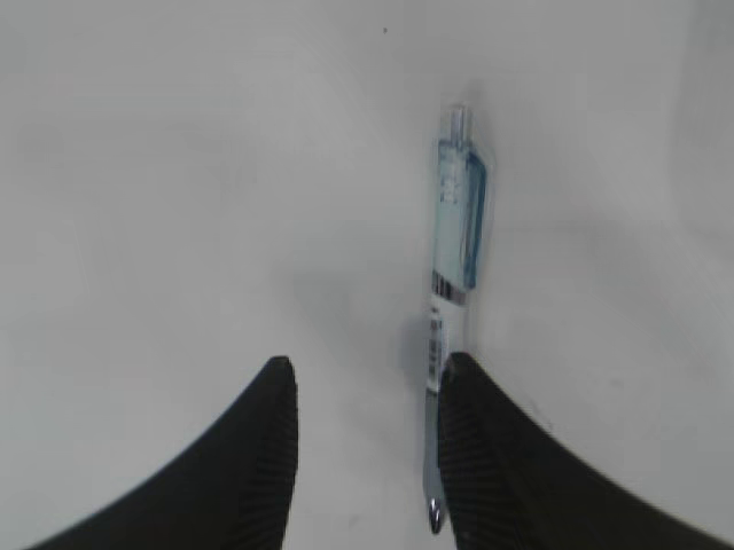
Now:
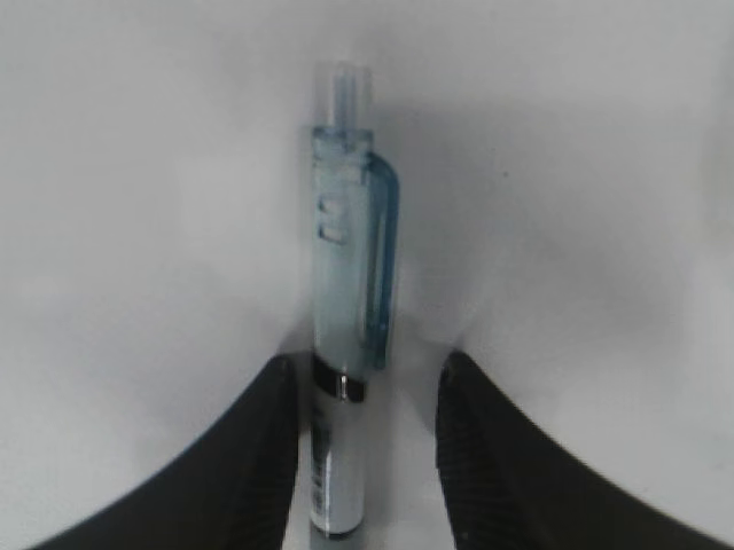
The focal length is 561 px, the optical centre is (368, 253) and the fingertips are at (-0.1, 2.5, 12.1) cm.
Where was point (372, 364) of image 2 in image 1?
[468, 282]
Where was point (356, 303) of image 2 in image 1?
[460, 241]
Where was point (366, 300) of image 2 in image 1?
[465, 242]
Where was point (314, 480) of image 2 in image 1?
[431, 356]
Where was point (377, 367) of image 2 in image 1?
[471, 285]
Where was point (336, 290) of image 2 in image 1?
[449, 232]
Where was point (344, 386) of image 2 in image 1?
[452, 293]
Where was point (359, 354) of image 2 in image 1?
[461, 274]
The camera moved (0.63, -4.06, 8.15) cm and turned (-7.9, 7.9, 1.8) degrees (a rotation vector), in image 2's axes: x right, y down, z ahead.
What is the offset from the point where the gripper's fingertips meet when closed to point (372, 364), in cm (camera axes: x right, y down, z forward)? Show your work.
Same point in image 1: (468, 282)
Lens distortion: small
With the camera's turn undone = (468, 282) rotated by (7.9, -7.9, -1.8) degrees = (389, 203)
Disparity in y = 203 - 364 = -161 px
Pixels from centre = 203 - 253 = -50 px
Depth = (focal length * move down - pixels from centre * move ahead) / disparity = (561 * (-4.06) - (-50) * 8.15) / (-161) = (-2277.66 - (-407.5)) / (-161) = -1870.16 / (-161) = 11.6 cm
Right of the camera = (x - centre x) * depth / focal length = (372 - 368) * 11.6 / 561 = 0.1 cm
Down from the camera = (y - centre y) * depth / focal length = (364 - 253) * 11.6 / 561 = 2.3 cm
From the fingertips = (right, down, depth) - fingertips = (0.1, 2.3, 11.6) - (-0.1, 2.5, 12.1) = (0.2, -0.2, -0.5) cm
Would closing now pinch that exact spot? yes
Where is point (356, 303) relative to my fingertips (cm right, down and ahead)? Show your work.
Same point in image 1: (460, 241)
Lens distortion: small
With the camera's turn undone = (460, 241) rotated by (7.9, -7.9, -1.8) degrees = (381, 162)
Disparity in y = 162 - 303 = -141 px
Pixels from centre = 162 - 253 = -91 px
Depth = (focal length * move down - pixels from centre * move ahead) / disparity = (561 * (-4.06) - (-91) * 8.15) / (-141) = (-2277.66 - (-741.65)) / (-141) = -1536.01 / (-141) = 10.9 cm
Right of the camera = (x - centre x) * depth / focal length = (356 - 368) * 10.9 / 561 = -0.2 cm
Down from the camera = (y - centre y) * depth / focal length = (303 - 253) * 10.9 / 561 = 1.0 cm
From the fingertips = (right, down, depth) - fingertips = (-0.2, 1.0, 10.9) - (-0.1, 2.5, 12.1) = (-0.1, -1.5, -1.2) cm
Would closing now pinch that exact spot? no
